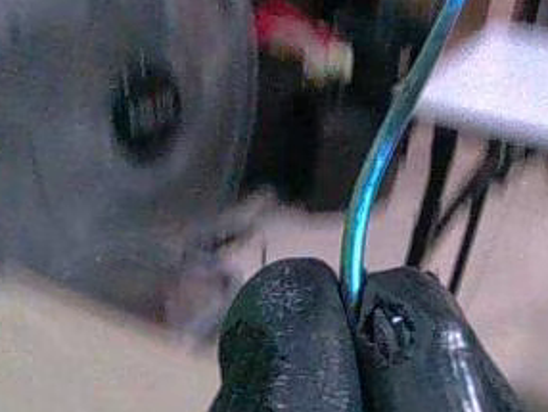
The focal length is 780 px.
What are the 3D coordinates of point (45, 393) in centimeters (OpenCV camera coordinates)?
(-11.3, 9.3, 38.6)

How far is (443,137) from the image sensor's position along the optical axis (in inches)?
35.26

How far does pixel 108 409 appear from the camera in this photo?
38.3cm

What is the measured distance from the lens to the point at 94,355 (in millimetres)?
417

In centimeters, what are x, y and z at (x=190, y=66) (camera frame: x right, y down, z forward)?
(-8.2, -13.6, 77.4)

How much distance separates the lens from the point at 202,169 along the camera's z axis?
829 mm

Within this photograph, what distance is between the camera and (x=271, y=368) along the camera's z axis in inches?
2.75

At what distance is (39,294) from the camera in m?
0.457

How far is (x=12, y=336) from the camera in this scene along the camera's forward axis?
422mm

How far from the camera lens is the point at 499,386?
68mm

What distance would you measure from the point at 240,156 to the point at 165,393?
498mm

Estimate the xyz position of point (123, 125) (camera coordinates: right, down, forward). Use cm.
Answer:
(-13.7, -7.2, 72.1)

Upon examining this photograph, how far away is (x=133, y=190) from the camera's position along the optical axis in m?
0.757
